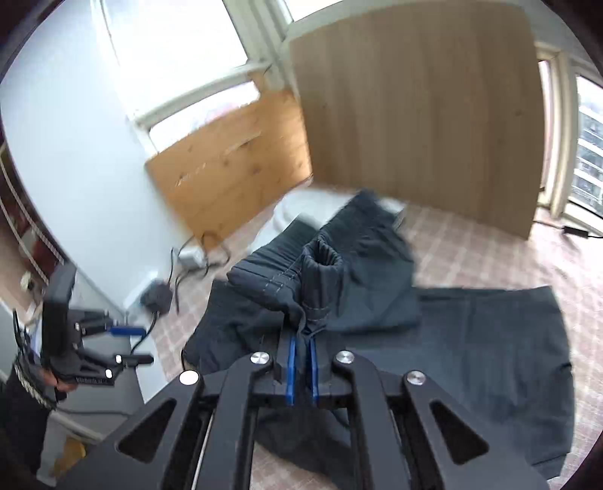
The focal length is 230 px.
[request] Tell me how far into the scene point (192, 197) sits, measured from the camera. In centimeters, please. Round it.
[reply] ~47 cm
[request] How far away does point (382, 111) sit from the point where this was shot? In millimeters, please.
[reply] ~336 mm
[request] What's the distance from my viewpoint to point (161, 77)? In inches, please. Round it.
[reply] ~16 in
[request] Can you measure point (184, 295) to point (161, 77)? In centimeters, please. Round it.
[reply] ~57 cm
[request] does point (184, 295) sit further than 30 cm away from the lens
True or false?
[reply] true
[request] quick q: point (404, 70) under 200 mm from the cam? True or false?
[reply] false
